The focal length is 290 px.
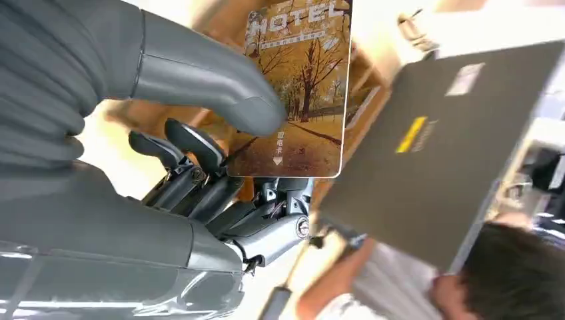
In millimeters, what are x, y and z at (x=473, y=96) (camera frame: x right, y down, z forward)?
(300, -103, 450)

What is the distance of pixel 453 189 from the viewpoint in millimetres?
371

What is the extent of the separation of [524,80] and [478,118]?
0.078 m

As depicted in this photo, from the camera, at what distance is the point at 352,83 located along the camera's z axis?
1.054 feet

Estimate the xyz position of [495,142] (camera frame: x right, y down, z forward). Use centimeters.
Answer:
(27.8, -2.6, 37.3)

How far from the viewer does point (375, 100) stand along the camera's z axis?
1.058 ft

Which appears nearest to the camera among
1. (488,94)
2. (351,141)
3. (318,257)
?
(351,141)

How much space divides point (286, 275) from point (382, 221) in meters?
0.227

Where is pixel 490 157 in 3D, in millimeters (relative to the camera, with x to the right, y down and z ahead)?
(264, -6, 365)

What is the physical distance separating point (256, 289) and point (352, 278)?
24.4 cm

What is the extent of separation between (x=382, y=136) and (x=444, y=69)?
17.0cm

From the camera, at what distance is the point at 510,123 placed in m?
0.375

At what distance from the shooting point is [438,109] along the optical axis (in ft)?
1.588

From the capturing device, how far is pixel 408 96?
561 millimetres

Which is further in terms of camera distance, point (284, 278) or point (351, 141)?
point (284, 278)

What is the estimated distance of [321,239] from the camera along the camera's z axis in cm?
57.7

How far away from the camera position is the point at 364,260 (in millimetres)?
636

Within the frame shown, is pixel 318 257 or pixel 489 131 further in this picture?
pixel 318 257

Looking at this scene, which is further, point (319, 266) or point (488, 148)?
point (319, 266)

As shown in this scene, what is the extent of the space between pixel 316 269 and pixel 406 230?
285mm

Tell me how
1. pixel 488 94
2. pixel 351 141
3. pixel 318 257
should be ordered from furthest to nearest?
pixel 318 257 > pixel 488 94 > pixel 351 141

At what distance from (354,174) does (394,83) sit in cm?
23.8

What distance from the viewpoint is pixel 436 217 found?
0.363 m
